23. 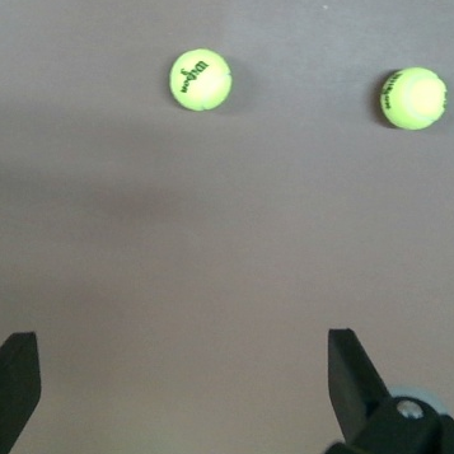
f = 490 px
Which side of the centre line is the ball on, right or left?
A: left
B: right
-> B: right
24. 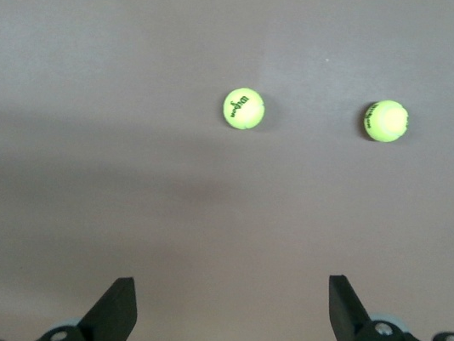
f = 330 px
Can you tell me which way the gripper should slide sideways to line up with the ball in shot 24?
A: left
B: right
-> B: right
